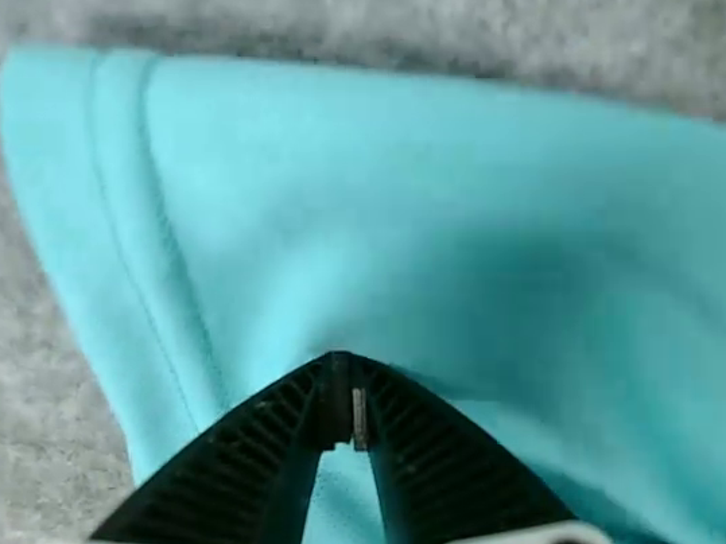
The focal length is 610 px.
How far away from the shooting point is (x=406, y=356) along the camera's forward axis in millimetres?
127

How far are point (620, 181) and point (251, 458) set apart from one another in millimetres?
79

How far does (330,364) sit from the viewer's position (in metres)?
0.123

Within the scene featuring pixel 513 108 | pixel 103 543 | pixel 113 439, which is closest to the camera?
pixel 103 543

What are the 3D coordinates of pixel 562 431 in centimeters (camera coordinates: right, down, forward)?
(4.2, 3.3, 12.7)

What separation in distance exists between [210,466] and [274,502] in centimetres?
1.3

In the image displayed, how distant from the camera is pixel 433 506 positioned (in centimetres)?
8.8

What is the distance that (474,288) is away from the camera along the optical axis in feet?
0.401

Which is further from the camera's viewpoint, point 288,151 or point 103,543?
point 288,151

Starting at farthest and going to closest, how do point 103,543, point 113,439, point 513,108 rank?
point 113,439, point 513,108, point 103,543

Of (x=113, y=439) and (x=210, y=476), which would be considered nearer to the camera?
(x=210, y=476)

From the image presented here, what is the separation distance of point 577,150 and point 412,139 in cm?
3.0

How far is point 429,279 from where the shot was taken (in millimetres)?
123

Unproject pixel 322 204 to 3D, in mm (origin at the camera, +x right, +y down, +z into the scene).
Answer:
(-8, -13, 118)

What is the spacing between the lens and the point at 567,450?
0.420 feet

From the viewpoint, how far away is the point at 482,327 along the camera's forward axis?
0.123m

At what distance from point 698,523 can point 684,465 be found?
0.052ft

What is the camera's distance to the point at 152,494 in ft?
0.297

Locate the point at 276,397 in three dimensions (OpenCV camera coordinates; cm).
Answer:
(-1.6, 2.3, 11.4)

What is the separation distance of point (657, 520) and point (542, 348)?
0.155 feet

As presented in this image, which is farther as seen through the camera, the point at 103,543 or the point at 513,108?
the point at 513,108

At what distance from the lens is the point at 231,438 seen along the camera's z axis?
0.340 feet
